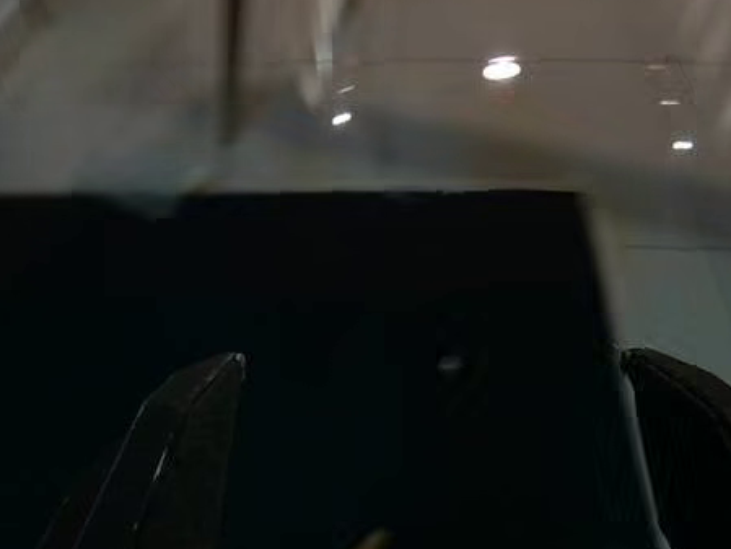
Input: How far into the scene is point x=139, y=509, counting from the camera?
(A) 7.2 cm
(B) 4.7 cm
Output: A
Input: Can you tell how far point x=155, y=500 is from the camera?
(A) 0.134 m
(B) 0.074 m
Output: B
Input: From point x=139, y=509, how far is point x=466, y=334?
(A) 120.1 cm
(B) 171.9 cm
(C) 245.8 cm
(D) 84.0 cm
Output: D
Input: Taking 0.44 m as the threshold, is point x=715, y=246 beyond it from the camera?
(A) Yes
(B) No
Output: A
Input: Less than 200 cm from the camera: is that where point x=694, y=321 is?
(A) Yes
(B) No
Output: A
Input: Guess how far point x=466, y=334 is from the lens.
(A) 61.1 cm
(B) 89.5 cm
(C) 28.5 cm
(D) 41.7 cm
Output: B
